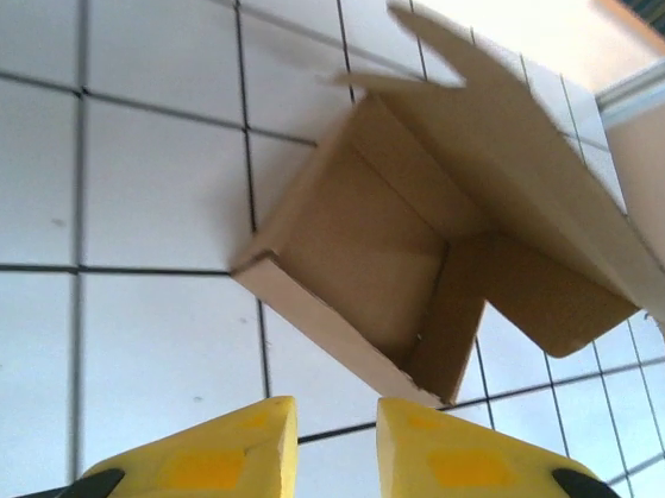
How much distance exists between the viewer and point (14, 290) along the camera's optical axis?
0.699 ft

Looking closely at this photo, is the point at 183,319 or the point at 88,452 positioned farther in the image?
the point at 183,319

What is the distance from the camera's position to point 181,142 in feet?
0.932

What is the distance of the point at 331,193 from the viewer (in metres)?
0.342

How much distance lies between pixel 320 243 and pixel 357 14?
0.755 feet

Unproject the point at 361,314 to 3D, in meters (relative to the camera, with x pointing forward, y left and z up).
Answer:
(0.328, -0.020, -0.045)

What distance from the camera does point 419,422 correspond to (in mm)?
78

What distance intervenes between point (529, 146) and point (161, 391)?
20.6 centimetres

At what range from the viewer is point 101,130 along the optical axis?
25.7cm

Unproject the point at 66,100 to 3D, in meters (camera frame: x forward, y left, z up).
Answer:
(0.250, 0.143, 0.080)

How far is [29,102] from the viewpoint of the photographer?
0.782 ft

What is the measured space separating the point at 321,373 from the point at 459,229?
0.168m

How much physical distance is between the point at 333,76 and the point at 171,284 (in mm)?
219

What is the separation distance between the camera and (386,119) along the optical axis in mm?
327

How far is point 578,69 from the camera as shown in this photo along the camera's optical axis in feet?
2.124

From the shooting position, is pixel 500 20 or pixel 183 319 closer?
pixel 183 319

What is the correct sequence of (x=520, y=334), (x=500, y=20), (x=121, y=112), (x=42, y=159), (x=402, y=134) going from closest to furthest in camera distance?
(x=42, y=159) < (x=121, y=112) < (x=402, y=134) < (x=520, y=334) < (x=500, y=20)
